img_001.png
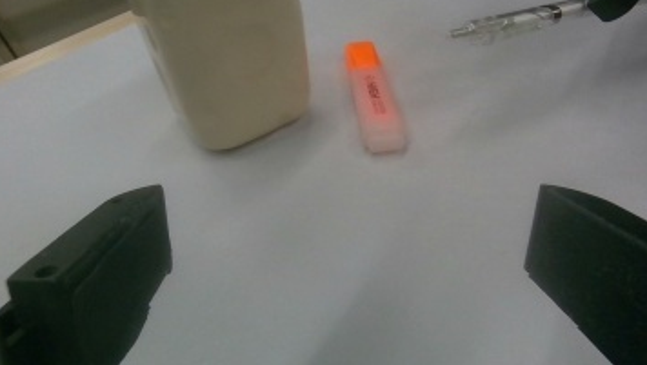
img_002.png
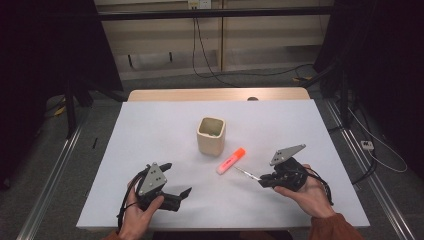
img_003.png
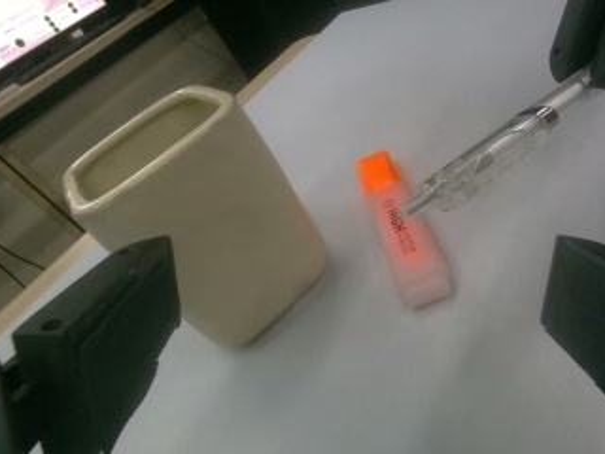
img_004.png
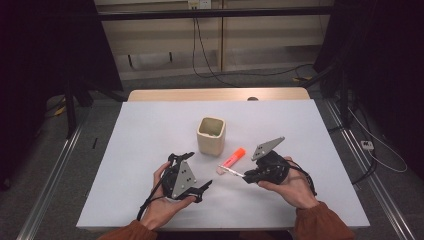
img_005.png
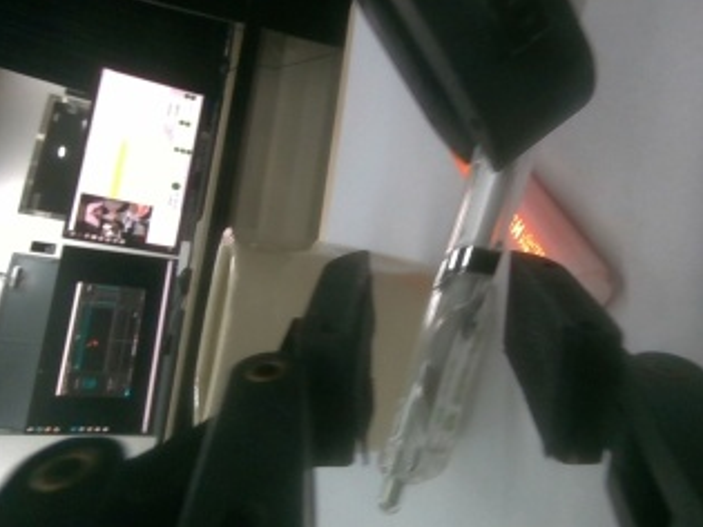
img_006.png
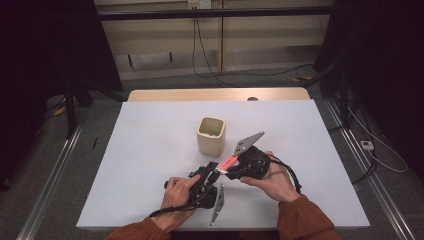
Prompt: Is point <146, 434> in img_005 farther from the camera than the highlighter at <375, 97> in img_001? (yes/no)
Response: yes

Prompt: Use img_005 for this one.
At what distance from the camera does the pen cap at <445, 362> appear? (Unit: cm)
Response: about 10 centimeters

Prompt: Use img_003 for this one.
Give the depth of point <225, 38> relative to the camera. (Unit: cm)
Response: about 144 centimeters

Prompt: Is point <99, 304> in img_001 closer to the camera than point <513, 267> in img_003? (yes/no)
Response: yes

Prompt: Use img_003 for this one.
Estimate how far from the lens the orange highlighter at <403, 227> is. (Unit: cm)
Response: about 21 centimeters

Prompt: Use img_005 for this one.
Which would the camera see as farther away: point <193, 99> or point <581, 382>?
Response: point <193, 99>

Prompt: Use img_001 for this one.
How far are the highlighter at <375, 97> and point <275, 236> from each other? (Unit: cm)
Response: about 11 centimeters

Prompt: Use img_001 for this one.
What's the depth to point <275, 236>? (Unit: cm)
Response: about 20 centimeters

